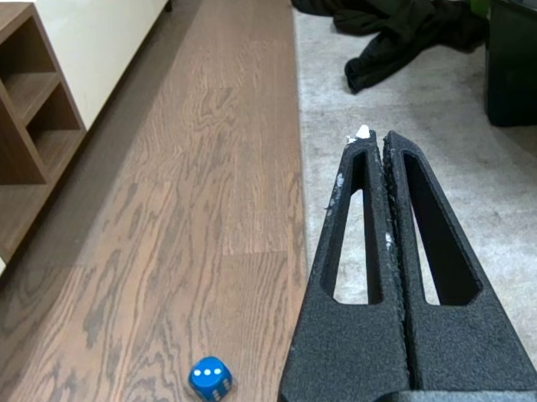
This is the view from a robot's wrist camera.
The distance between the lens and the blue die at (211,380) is 28.4 in.
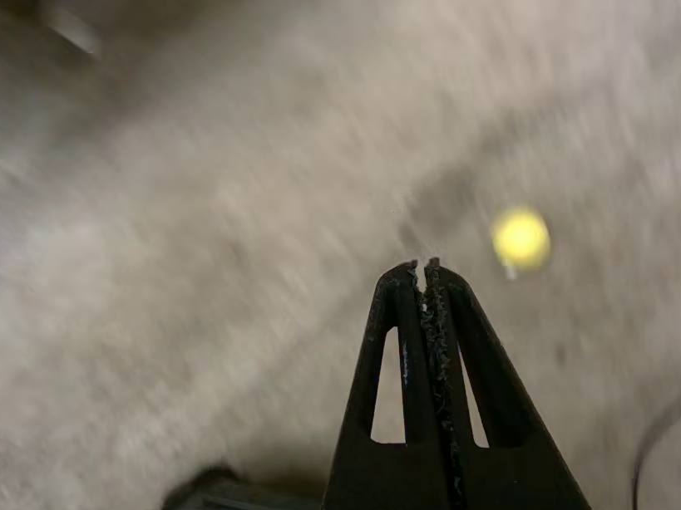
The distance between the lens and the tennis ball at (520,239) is 23.9 in.
